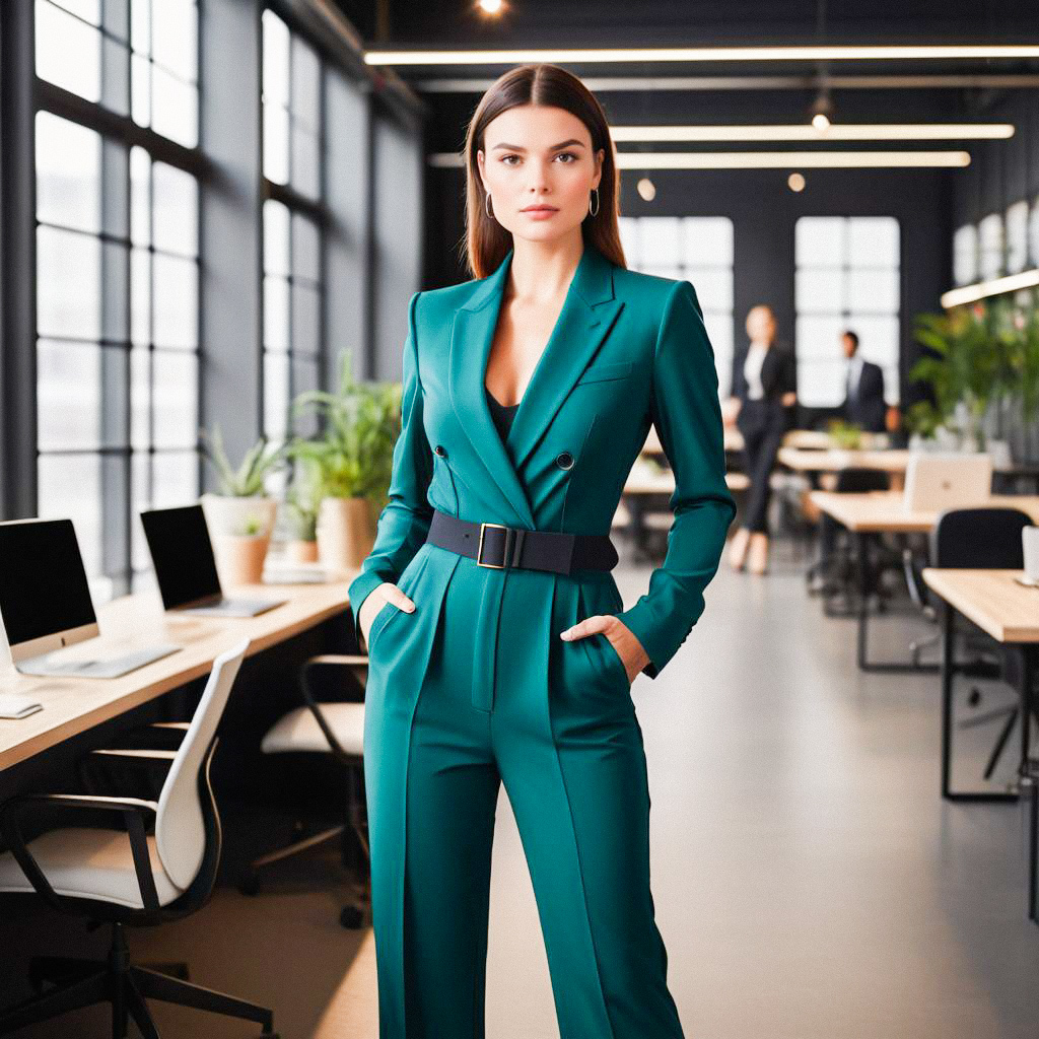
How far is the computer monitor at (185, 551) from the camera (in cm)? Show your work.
Edge pixels: (170, 509), (194, 605)
Real span ≈ 29.8 cm
Span in pixels = √((194 − 170)² + (605 − 509)²) = 99 px
Focal length ≈ 1380 px
Depth = focal length × real span / span in pixels = 1380 × 29.8 / 99 = 415.4 cm
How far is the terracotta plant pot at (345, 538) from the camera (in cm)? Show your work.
Edge pixels: (343, 497), (343, 570)
Real span ≈ 27.3 cm
Span in pixels = 570 − 497 = 73 px
Depth = focal length × real span / span in pixels = 1380 × 27.3 / 73 = 516.1 cm
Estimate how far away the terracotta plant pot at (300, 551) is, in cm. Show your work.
Edge pixels: (285, 551), (318, 551)
Real span ≈ 12.8 cm
Span in pixels = 318 − 285 = 33 px
Depth = focal length × real span / span in pixels = 1380 × 12.8 / 33 = 535.3 cm
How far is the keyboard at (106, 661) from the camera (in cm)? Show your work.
Edge pixels: (16, 666), (176, 651)
Real span ≈ 38.3 cm
Span in pixels = √((176 − 16)² + (666 − 651)²) = 161 px
Depth = focal length × real span / span in pixels = 1380 × 38.3 / 161 = 328.3 cm
